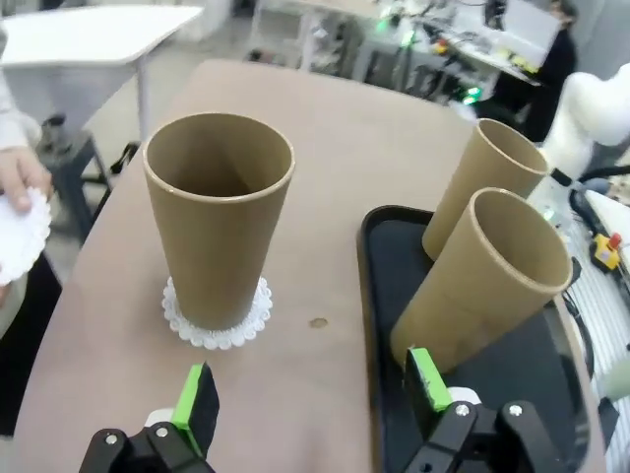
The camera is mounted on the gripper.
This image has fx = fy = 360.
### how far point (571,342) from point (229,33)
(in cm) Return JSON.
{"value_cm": 403.6}

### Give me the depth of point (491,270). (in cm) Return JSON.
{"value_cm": 18.2}

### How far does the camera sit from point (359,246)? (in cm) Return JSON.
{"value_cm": 37.4}

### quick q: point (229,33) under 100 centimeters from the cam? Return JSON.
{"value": false}

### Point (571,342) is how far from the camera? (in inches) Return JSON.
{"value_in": 14.1}

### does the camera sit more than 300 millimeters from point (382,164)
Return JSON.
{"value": true}

